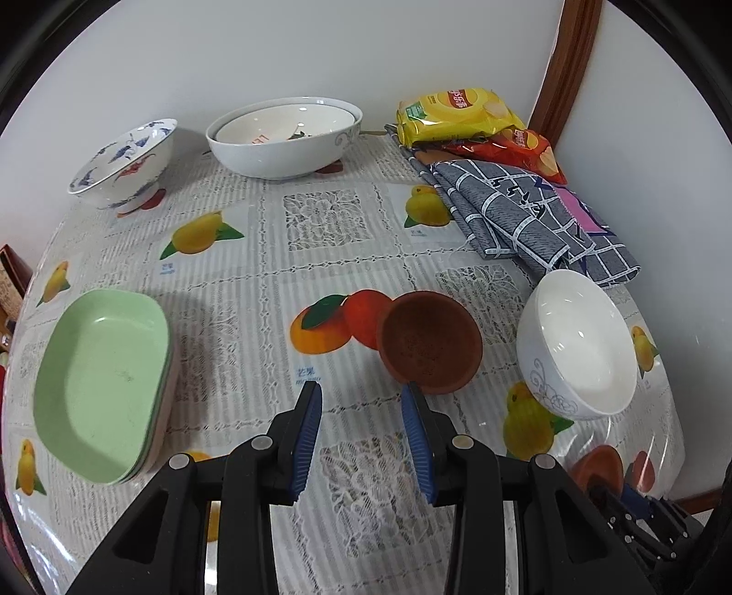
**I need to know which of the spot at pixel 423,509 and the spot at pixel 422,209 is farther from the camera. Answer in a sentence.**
The spot at pixel 422,209 is deeper.

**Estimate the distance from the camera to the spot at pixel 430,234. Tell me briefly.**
About 26.8 cm from the camera.

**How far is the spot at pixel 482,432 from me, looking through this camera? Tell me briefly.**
Depth: 17.3 cm.

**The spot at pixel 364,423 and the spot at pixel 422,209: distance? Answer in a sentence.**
I'd say 22.7 cm.

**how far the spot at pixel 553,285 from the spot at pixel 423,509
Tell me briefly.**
Somewhere around 18.9 cm.

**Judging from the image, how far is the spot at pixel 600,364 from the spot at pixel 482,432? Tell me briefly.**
Somewhere around 13.0 cm.

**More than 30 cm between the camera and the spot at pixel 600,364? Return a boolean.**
False

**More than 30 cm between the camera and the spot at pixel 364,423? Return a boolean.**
False

